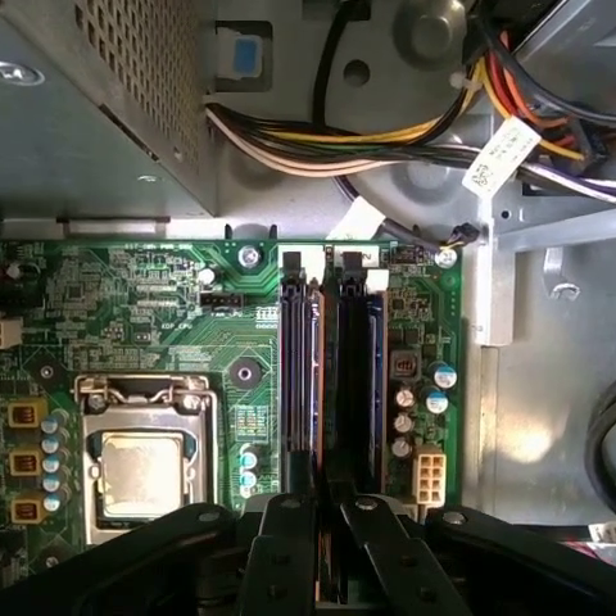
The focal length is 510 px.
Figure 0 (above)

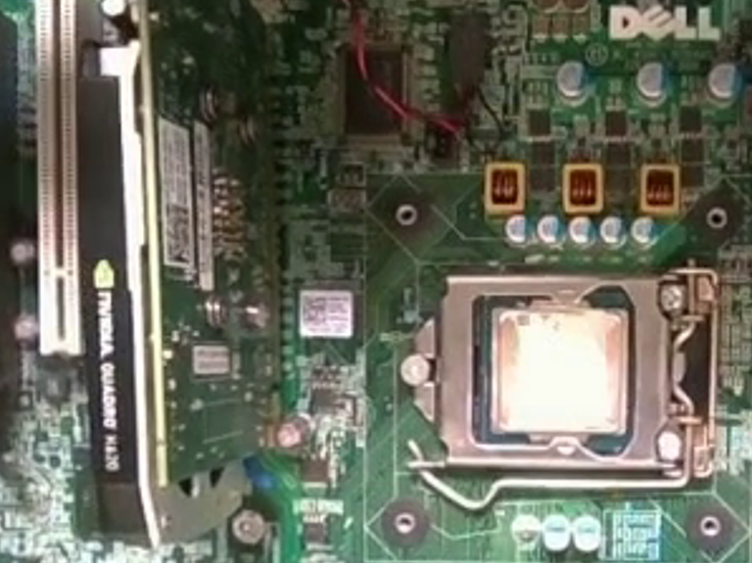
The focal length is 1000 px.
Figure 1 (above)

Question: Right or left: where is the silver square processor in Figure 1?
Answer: right

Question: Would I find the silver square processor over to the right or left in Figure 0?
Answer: left

